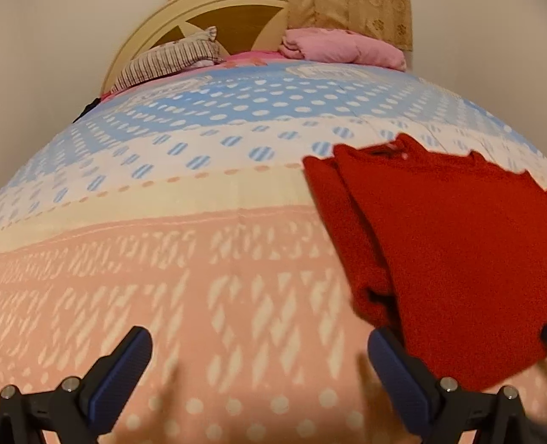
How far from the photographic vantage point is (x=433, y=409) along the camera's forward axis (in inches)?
2.02

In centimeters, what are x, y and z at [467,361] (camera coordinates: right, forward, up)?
(11.4, 10.1, -7.4)

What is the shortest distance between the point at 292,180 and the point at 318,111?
0.239 metres

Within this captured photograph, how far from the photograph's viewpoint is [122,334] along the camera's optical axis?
14.1 cm

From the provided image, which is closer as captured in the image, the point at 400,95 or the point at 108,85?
the point at 400,95

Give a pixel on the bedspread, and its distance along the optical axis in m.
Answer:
(137, 262), 0.187 m

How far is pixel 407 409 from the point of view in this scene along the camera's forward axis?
62 mm

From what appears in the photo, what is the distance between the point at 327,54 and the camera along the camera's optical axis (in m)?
0.969

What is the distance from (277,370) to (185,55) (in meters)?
1.453

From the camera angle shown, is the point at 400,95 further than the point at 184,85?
No

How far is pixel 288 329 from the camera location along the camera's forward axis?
0.141 meters

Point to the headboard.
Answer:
[230, 11]

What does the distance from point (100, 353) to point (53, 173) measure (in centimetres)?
44.1

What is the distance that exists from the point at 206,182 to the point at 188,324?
6.20 inches

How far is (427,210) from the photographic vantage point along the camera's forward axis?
201mm

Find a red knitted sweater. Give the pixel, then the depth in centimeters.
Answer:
[459,258], 15.6 centimeters

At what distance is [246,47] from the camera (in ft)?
4.353

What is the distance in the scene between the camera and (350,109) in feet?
1.451

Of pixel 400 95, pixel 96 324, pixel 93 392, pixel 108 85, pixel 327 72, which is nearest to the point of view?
pixel 93 392

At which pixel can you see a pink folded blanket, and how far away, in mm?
[346, 47], 955 mm

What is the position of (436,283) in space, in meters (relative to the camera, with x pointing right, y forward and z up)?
(0.106, 0.141, -0.036)

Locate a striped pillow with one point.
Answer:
[171, 60]
